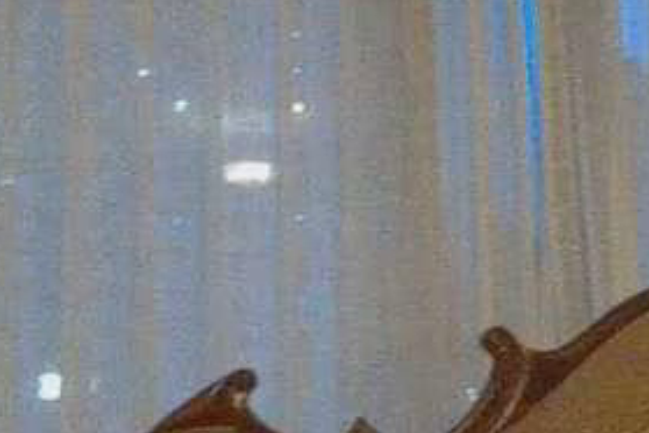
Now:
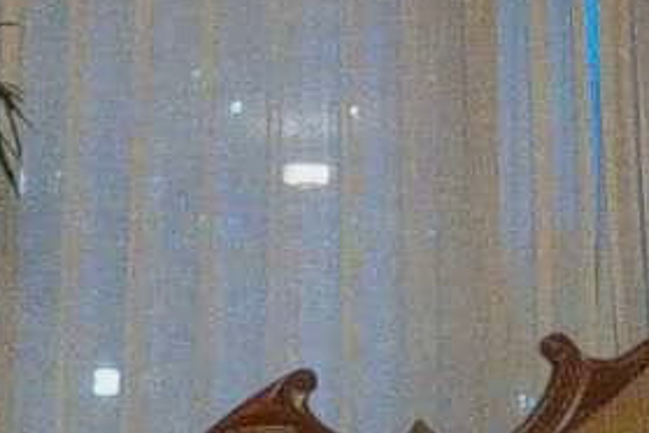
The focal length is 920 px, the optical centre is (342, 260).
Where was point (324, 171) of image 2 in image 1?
[265, 169]
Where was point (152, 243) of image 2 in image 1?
[88, 244]
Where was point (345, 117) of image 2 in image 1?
[286, 115]
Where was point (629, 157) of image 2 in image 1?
[566, 151]
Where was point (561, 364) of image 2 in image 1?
[502, 357]
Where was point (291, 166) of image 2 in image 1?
[232, 164]
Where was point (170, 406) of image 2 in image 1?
[110, 410]
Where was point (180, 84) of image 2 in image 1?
[114, 82]
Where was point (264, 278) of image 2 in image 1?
[203, 278]
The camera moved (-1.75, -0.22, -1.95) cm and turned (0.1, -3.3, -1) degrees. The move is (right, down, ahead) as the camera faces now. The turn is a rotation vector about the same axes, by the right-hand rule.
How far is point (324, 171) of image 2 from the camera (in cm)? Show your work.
Same point in image 1: (265, 169)
Lens distortion: small
With the camera's turn undone = (265, 169) rotated by (-0.1, 3.3, 1) degrees = (320, 170)
Shift in x = 320 - 324 = -4 px, too small to triangulate
Depth ~ 267.9 cm
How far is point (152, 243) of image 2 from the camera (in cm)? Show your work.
Same point in image 1: (88, 244)
Lens distortion: small
With the camera's turn undone = (88, 244) rotated by (-0.1, 3.3, 1) degrees = (144, 242)
Shift in x = 144 - 152 = -8 px, too small to triangulate
Depth ~ 262.0 cm
